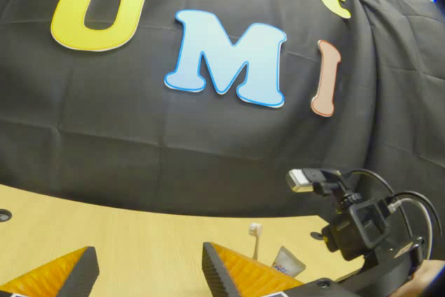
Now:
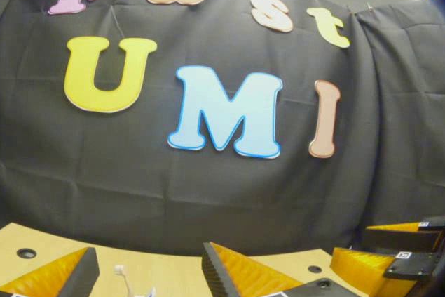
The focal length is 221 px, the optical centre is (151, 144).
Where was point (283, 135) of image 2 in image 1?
[287, 85]
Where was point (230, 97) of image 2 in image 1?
[232, 42]
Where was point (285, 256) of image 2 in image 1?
[284, 221]
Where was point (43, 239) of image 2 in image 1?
[19, 198]
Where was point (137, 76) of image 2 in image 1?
[132, 15]
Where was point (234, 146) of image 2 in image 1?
[236, 91]
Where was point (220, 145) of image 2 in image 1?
[222, 89]
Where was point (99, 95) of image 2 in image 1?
[89, 34]
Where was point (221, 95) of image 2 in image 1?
[223, 39]
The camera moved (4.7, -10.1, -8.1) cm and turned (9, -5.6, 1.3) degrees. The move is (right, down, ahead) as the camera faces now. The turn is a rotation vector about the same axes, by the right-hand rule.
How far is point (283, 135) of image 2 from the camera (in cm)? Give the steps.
Match in image 1: (287, 85)
Lens distortion: too large to triangulate
Depth: about 72.5 cm
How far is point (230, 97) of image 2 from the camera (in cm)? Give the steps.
Match in image 1: (232, 42)
Lens distortion: too large to triangulate
Depth: about 75.3 cm
